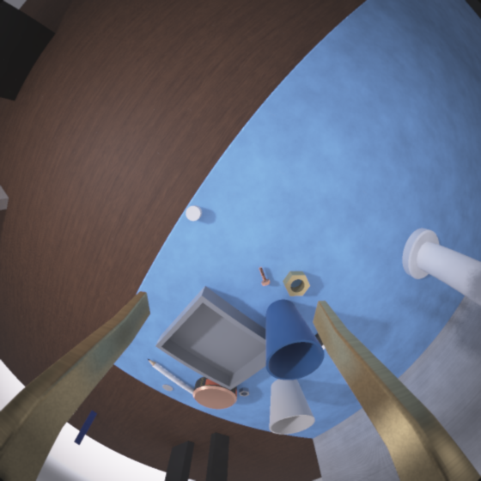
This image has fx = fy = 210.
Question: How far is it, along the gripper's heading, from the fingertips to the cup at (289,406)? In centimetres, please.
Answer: Approximately 9.6 cm

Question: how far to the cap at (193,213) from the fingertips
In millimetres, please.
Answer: Approximately 182 mm

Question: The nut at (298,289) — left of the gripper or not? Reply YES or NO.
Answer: NO

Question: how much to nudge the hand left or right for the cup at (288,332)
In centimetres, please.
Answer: 5.7 cm right

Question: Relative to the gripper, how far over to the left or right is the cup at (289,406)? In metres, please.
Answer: 0.085 m right

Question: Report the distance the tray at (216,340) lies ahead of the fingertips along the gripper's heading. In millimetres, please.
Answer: Approximately 174 mm

